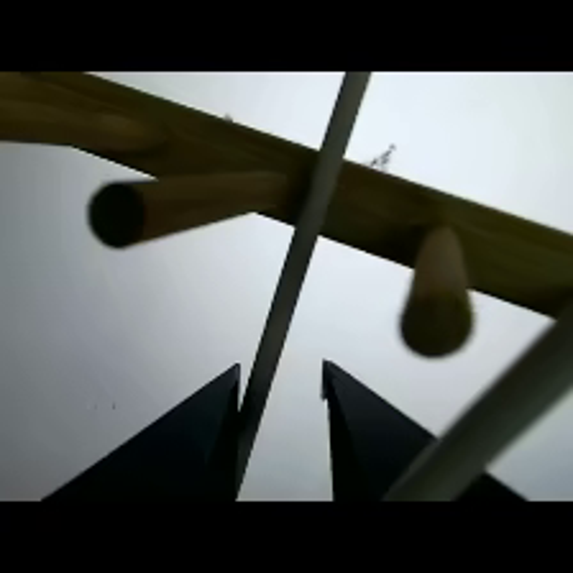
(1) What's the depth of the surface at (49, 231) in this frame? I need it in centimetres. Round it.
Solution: Roughly 27 cm from the viewpoint.
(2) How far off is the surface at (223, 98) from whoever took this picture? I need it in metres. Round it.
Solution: It's 0.23 m away.
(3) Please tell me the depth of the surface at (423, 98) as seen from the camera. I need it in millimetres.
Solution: 220 mm from the camera.
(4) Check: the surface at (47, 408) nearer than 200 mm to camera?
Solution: nope
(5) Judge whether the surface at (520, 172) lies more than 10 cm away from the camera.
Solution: yep
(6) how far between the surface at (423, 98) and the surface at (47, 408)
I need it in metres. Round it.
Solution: It comes to 0.22 m.
